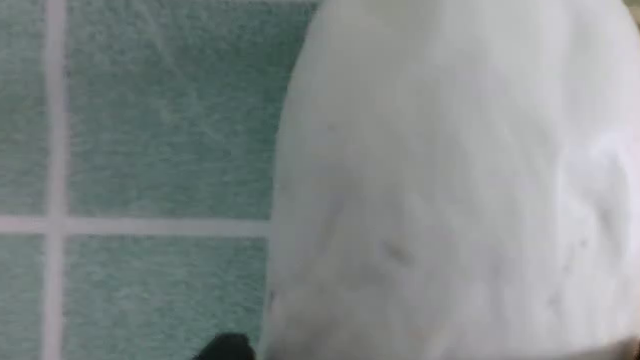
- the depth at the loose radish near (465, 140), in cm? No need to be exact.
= 10
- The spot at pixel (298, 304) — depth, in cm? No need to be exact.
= 10
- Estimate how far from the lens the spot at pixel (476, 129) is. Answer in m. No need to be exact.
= 0.10
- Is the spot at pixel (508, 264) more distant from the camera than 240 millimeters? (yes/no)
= no
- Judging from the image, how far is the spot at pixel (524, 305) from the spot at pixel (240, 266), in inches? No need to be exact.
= 2
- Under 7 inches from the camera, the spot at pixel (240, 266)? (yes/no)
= yes
